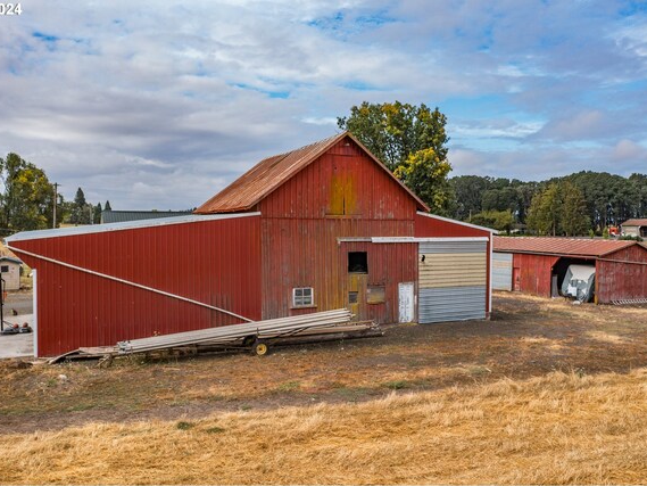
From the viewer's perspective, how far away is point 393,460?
8.68 meters

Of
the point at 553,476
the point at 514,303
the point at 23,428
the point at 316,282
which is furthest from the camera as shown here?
the point at 514,303

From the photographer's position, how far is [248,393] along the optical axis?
13532mm

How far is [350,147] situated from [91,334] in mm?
11997

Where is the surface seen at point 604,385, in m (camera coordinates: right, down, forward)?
(7.13, 3.61, 13.79)

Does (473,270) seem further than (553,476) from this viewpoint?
Yes

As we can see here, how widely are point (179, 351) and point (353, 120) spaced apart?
1507 inches

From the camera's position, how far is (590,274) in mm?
31651

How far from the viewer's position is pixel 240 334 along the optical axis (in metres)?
18.0

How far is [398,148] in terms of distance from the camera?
51.0 meters

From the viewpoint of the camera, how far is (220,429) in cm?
1034

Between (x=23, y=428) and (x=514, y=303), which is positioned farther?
(x=514, y=303)

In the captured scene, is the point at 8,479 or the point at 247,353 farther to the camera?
the point at 247,353

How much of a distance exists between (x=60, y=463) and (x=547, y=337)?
17.9m

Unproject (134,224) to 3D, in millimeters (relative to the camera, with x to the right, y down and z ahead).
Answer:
(-6526, -630, 19117)

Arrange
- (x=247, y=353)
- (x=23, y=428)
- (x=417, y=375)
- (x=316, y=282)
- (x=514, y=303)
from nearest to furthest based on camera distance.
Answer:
(x=23, y=428), (x=417, y=375), (x=247, y=353), (x=316, y=282), (x=514, y=303)

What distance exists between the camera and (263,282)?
20.9 metres

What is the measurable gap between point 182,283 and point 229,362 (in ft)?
12.3

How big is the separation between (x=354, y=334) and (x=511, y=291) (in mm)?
20722

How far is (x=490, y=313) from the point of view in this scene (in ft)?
84.5

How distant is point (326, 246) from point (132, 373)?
30.5 feet

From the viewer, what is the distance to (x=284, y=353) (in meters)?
18.4

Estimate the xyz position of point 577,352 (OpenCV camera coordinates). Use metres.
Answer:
(8.58, 3.69, 18.40)
